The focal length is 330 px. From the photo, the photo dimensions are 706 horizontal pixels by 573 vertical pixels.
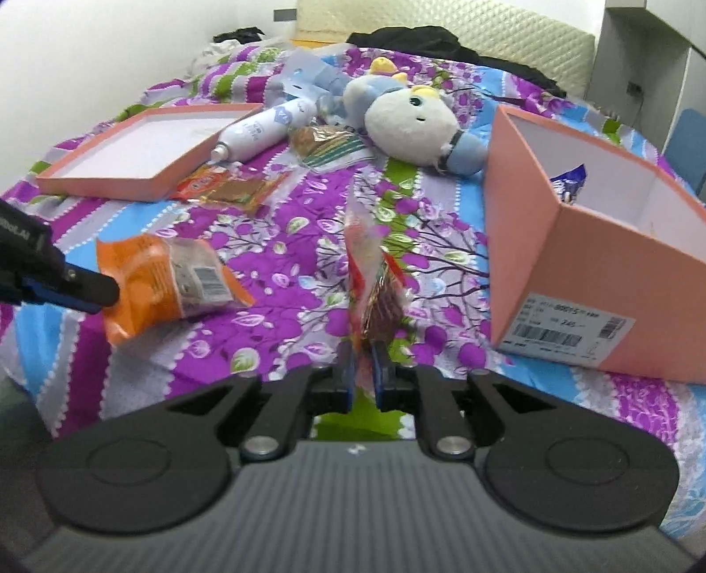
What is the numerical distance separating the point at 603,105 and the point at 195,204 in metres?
2.266

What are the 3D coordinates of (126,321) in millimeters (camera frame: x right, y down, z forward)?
(-141, 23, 168)

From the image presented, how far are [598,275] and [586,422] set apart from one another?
0.138m

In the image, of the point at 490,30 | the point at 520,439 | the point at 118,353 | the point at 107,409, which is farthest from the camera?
the point at 490,30

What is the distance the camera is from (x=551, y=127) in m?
0.368

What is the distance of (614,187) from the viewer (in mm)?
380

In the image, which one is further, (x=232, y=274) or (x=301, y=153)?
(x=301, y=153)

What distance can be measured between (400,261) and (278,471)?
245 mm

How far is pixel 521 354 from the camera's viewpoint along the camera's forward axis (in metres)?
0.209

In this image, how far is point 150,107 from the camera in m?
0.642

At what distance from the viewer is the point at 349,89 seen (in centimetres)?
46.7

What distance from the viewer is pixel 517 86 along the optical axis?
22.90 inches

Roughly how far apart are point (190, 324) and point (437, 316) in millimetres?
174

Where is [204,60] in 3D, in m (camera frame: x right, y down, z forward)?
(-0.557, -0.827, 0.910)

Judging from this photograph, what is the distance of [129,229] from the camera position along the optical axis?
0.288 metres

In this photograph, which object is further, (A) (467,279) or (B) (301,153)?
(B) (301,153)

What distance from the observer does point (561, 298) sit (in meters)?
0.170
